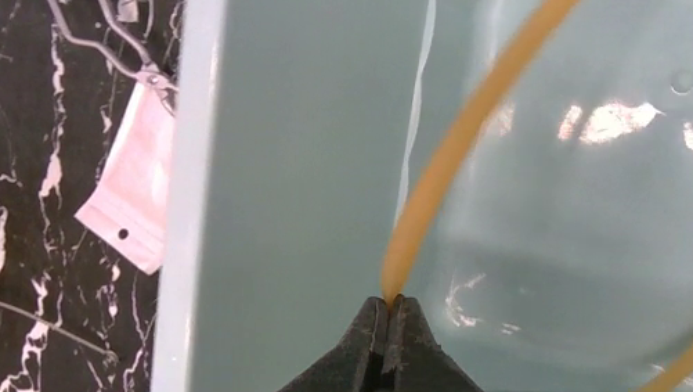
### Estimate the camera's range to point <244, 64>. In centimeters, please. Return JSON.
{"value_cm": 13.9}

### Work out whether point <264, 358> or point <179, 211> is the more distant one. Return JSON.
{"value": "point <264, 358>"}

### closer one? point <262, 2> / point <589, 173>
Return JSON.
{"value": "point <262, 2>"}

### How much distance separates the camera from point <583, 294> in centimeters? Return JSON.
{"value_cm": 23.3}

